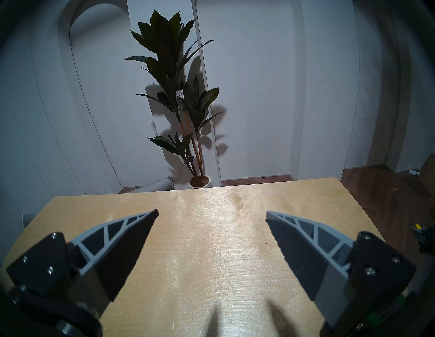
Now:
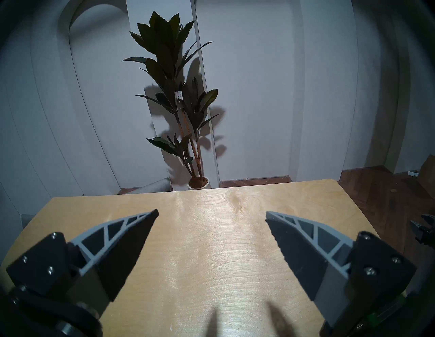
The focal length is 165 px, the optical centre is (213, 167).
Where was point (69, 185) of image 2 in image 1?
[71, 185]
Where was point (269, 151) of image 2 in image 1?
[270, 150]
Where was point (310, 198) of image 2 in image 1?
[311, 196]
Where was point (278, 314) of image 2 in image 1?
[279, 313]
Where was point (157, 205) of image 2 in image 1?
[159, 204]
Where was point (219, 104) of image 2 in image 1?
[220, 103]
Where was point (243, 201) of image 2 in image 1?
[245, 200]
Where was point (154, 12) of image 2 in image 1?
[155, 11]
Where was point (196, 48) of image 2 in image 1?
[196, 47]
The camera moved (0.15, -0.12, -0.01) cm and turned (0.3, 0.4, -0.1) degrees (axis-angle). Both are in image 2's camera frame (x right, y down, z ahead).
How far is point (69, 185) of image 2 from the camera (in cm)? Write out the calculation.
Same point in image 1: (71, 185)
Lens distortion: too large to triangulate
Depth: about 172.3 cm
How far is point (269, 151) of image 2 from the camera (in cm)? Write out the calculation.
Same point in image 1: (270, 150)
Lens distortion: small
Corrected for the turn = (270, 150) rotated by (-0.3, -0.4, 0.1) degrees = (269, 151)
Shift in x = 269 - 269 = 0 px, too small to triangulate
Depth: about 171.5 cm
